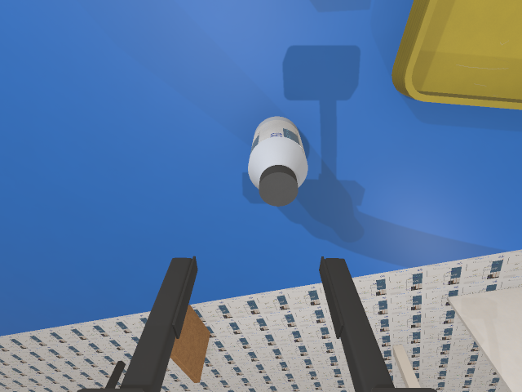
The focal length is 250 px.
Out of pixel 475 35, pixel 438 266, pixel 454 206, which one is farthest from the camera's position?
pixel 438 266

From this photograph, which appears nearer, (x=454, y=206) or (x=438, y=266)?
(x=454, y=206)

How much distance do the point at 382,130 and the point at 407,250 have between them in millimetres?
195

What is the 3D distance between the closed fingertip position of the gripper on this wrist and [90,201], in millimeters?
306

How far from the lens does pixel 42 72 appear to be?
0.26 metres

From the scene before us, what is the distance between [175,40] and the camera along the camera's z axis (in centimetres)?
23.9

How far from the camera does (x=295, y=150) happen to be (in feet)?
0.67

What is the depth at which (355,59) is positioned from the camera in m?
0.24

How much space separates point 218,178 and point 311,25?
19.0 centimetres

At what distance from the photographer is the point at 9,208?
1.170ft

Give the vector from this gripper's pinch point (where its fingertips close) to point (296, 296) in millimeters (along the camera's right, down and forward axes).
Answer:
(264, 705, 1695)

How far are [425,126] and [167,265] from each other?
404 mm

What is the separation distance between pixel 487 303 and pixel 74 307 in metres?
2.27

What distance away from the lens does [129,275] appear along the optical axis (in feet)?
1.38

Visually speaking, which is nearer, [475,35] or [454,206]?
[475,35]

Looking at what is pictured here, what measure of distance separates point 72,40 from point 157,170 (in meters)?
0.15

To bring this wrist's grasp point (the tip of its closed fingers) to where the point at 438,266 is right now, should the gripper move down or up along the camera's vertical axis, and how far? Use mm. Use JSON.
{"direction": "down", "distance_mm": 419}

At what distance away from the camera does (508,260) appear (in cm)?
157.1

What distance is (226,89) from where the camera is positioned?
0.855 ft

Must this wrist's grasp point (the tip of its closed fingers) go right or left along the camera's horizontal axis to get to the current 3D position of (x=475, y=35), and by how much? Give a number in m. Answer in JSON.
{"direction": "right", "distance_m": 0.196}

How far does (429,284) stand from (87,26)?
2.13 m

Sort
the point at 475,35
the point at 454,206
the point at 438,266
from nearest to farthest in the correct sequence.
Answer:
the point at 475,35 → the point at 454,206 → the point at 438,266

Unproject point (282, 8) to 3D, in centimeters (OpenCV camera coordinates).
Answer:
(1.9, -16.8, 22.3)

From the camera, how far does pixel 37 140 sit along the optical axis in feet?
0.98

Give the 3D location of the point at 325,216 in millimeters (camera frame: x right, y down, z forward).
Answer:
(89, 28, 341)

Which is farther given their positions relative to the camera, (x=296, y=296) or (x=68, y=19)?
(x=296, y=296)

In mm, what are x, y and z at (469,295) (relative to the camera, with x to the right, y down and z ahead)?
(1451, 690, 1735)
